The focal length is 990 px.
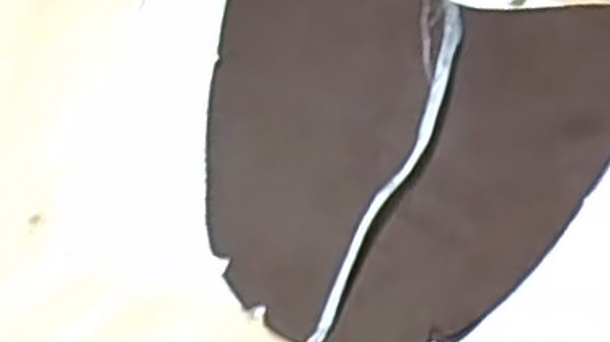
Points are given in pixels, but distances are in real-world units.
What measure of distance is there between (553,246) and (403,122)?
104 mm

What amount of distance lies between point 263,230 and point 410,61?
0.407ft

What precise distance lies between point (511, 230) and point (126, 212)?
8.11 inches

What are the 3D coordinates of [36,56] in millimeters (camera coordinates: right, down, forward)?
(-153, -66, 569)

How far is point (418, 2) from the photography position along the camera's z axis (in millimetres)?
556

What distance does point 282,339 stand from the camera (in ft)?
1.671

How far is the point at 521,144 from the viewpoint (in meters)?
0.542

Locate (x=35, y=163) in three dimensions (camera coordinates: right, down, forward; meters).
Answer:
(-0.148, -0.004, 0.548)

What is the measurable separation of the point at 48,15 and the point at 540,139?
290mm

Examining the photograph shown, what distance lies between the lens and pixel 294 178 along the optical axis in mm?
539

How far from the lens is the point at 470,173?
53.6cm

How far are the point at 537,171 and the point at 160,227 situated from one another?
20.6 centimetres

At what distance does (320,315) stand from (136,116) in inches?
5.94

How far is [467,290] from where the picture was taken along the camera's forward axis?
1.687ft

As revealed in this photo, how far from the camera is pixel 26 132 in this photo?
555 mm

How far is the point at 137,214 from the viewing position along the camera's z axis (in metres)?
0.532

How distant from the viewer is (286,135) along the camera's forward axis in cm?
54.8

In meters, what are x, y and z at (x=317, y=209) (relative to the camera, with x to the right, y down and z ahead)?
(0.007, 0.020, 0.530)
